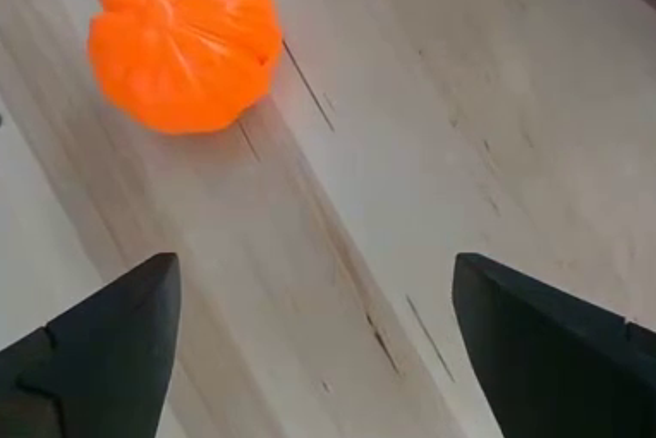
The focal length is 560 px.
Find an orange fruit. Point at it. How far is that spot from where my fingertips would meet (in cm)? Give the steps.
Where the fingertips would meet: at (333, 278), depth ≈ 10.9 cm
Orange fruit: at (184, 43), depth ≈ 13.7 cm
Forward = object depth - fingertip depth = 13.7 - 10.9 = 2.8 cm
Right of the fingertips ≈ -3.4 cm
Down from the fingertips ≈ -5.2 cm
Straight-line distance = √(forward² + right² + down²) = √(2.8² + (-3.4)² + (-5.2)²) = 6.8 cm
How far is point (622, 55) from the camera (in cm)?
15.6
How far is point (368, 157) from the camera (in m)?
0.163
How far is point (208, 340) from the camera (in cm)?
16.5
